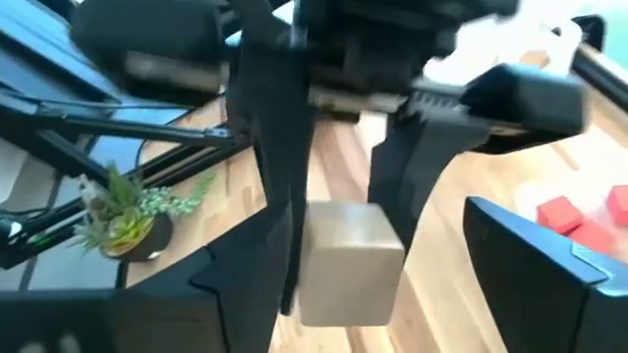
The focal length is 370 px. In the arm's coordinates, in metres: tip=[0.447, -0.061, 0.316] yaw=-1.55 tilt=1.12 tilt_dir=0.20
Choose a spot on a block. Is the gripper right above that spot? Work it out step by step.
Block: pixel (345, 262)
Spot straight below the gripper: (400, 244)
Offset right in the picture ~ -0.018 m
Offset up in the picture ~ -0.005 m
Picture right, in the arm's axes = (cos(yaw), sin(yaw)) = (cos(-1.55), sin(-1.55)) = (0.021, -1.000)
Picture up, in the arm's axes = (-sin(yaw), cos(yaw)) = (1.000, 0.021)
Move = offset right * picture right + offset up * picture up = -0.018 * (0.021, -1.000) + (-0.005) * (1.000, 0.021) = (-0.005, 0.018) m
New position = tip + move = (0.447, -0.061) + (-0.005, 0.018) = (0.442, -0.043) m
Length of the move = sqrt((-0.005)**2 + 0.018**2) = 0.019 m
Lined up (within 0.02 m)? 0.019 < 0.02, so yes
